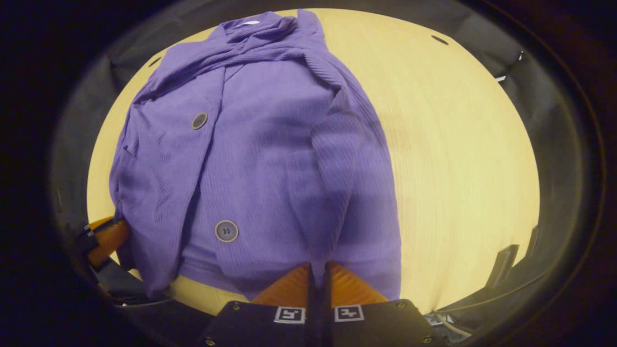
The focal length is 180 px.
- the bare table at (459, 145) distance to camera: 14 cm.
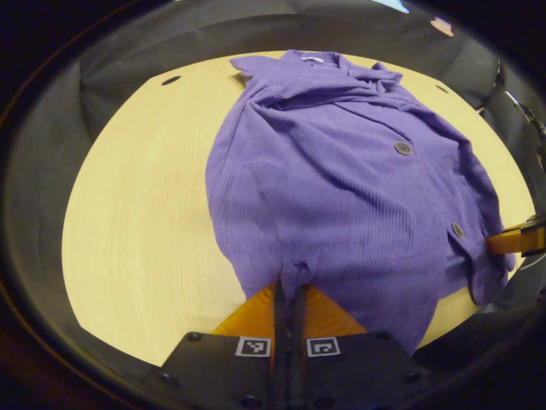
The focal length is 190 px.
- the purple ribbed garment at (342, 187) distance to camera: 18 cm.
